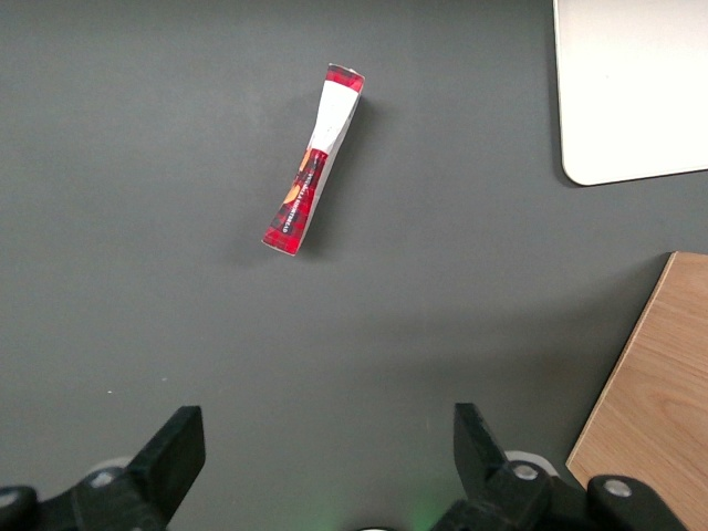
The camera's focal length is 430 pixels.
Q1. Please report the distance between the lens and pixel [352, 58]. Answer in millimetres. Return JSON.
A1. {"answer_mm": 550}

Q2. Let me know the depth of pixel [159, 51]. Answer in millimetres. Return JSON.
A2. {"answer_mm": 542}

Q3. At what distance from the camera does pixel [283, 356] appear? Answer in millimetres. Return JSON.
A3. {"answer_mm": 609}

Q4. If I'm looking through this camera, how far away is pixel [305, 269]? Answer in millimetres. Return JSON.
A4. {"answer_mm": 590}

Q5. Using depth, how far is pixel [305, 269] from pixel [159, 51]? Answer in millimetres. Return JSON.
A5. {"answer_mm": 334}

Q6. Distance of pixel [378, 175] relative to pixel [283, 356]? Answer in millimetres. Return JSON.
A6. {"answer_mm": 285}

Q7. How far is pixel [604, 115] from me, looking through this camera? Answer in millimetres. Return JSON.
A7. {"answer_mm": 561}

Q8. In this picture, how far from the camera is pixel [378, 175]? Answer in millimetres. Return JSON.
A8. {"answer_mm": 573}

